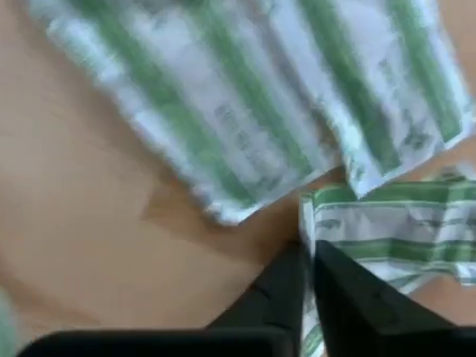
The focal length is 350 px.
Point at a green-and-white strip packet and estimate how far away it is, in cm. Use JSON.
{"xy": [435, 226], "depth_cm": 10.9}
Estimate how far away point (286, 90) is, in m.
0.096
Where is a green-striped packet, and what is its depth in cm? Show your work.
Position in the image: (173, 55)
Endpoints: (133, 126), (249, 20)
Size in the image = √((249 - 133)² + (126 - 20)²) = 157 px
Physical size ≈ 4.1 cm
Depth = focal length × physical size / size in the image = 350 × 4.1 / 157 = 9.1 cm
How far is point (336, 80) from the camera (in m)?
0.096
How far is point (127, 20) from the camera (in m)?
0.085
